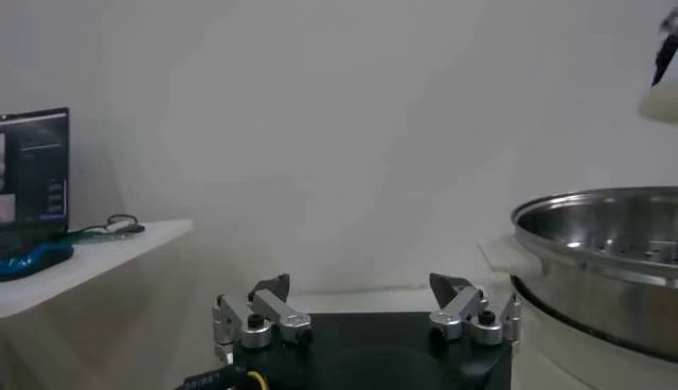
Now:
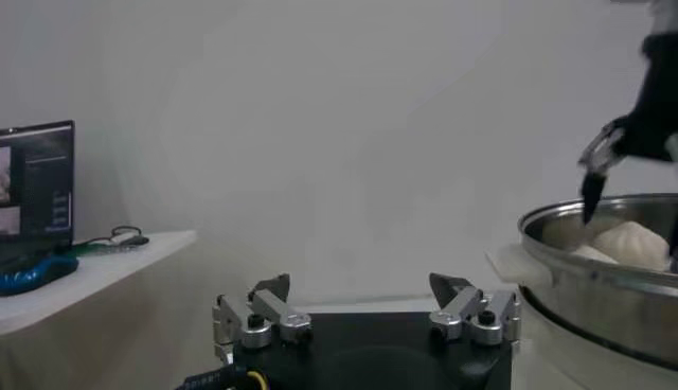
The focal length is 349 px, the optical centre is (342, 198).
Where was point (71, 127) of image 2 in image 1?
[66, 115]
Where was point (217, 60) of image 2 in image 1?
[214, 49]
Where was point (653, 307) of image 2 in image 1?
[639, 296]
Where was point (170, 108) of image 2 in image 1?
[166, 97]
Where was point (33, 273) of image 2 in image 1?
[28, 260]
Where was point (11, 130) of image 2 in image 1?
[4, 117]
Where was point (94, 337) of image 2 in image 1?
[90, 325]
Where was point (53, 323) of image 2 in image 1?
[49, 311]
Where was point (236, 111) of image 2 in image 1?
[233, 101]
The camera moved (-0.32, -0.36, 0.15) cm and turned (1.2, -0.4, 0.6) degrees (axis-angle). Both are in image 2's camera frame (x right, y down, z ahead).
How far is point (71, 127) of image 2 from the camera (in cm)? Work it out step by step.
Match in image 1: (66, 115)
Lens distortion: small
Corrected for the turn = (66, 115) rotated by (-1.2, 0.4, -0.6) degrees = (70, 126)
Disparity in x = 70 - 71 = -1 px, too small to triangulate
Depth by eye ~ 73.1 cm
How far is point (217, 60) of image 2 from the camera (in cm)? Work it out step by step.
Match in image 1: (214, 49)
Lens distortion: small
Corrected for the turn = (214, 49) rotated by (-1.2, 0.4, -0.6) degrees = (216, 59)
Disparity in x = 216 - 217 = -1 px, too small to triangulate
Depth by eye ~ 73.0 cm
